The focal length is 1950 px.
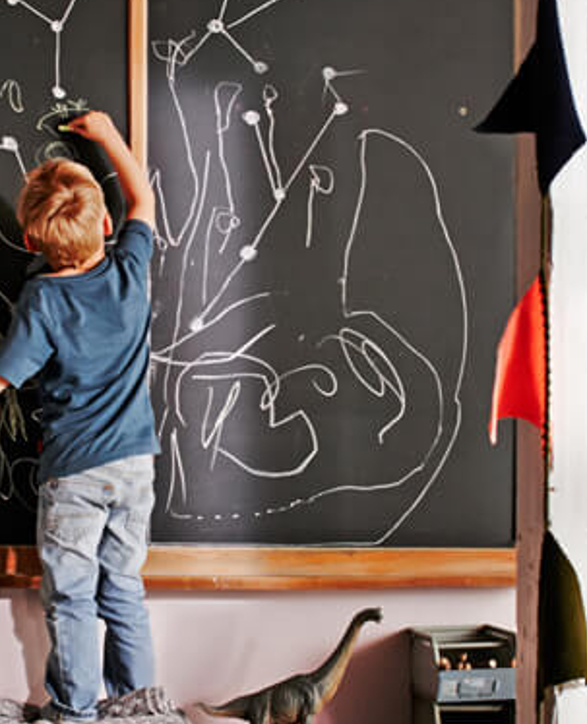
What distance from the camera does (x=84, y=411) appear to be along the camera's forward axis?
3.97 m

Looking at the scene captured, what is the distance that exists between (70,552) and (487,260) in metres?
1.12

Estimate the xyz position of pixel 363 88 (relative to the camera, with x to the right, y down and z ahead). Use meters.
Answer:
(0.15, -0.59, 4.24)

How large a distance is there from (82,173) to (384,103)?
703 millimetres

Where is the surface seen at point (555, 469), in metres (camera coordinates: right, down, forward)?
(0.31, 0.13, 2.31)

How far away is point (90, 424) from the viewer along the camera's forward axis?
3.96m

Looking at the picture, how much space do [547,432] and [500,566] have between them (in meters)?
1.95

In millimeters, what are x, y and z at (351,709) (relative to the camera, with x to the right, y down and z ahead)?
(126, 754, 4208)

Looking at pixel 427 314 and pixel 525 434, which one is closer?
pixel 525 434

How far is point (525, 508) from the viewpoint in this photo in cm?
240

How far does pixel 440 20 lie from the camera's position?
4278mm

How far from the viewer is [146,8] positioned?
4.16 meters

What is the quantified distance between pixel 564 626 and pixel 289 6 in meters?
2.26

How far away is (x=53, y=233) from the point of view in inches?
154

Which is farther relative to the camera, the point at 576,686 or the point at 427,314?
the point at 427,314

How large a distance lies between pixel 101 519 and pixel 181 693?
472 millimetres

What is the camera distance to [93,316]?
396cm

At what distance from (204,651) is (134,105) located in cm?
117

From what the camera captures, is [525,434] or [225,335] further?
[225,335]

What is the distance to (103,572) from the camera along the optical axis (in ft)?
13.0

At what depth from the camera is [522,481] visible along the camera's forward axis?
2434 millimetres
